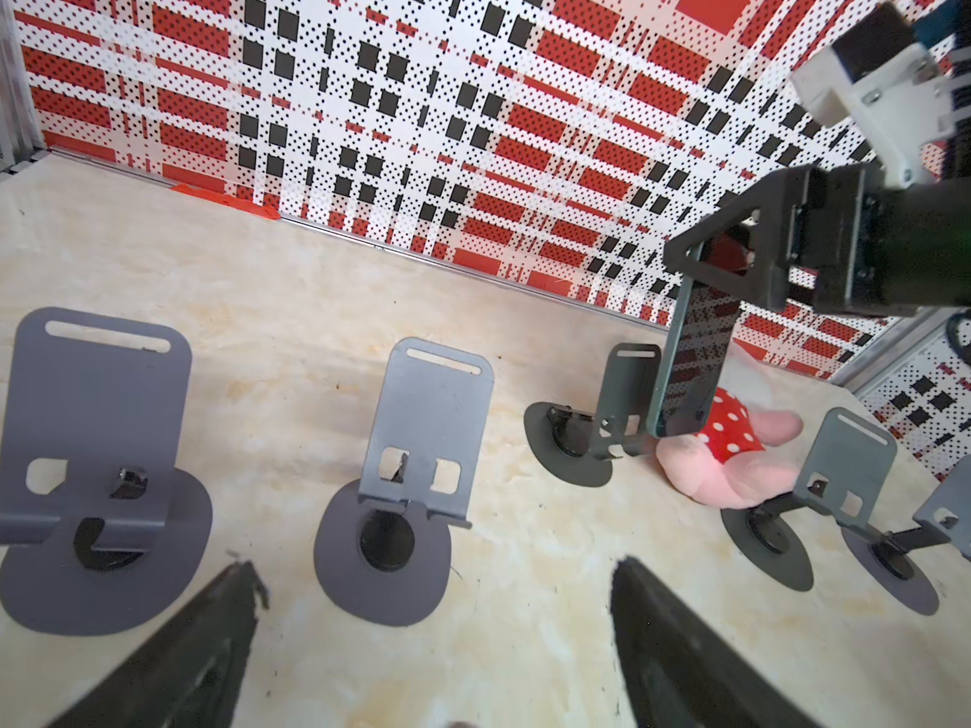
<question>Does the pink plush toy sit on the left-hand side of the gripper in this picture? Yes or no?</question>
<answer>no</answer>
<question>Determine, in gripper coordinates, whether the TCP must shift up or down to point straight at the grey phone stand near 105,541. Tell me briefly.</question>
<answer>Shift down.</answer>
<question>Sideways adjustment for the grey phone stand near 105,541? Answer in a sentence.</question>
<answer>The sideways correction needed to align the end effector with the grey phone stand near 105,541 is 131 mm to the left.</answer>
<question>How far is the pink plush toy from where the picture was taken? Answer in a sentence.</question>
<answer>The camera sees the pink plush toy at a depth of 350 mm.</answer>
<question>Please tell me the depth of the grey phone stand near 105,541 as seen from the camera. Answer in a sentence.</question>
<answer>The range from the camera to the grey phone stand near 105,541 is 172 mm.</answer>
